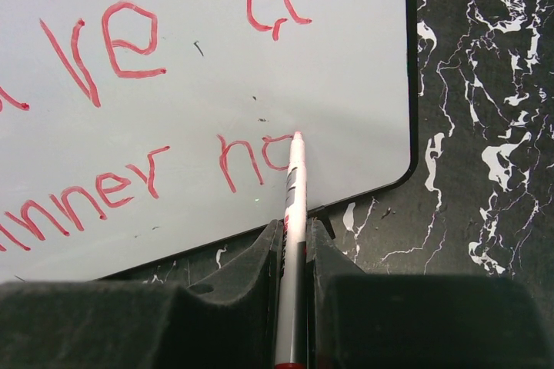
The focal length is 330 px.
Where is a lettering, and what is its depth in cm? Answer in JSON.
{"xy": [111, 44], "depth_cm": 14.6}
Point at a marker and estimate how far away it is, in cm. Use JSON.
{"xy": [295, 354], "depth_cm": 9.1}
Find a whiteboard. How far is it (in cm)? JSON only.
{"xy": [129, 84], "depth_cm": 15.8}
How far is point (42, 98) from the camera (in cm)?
15.2
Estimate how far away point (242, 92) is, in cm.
17.4
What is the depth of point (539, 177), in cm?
26.8
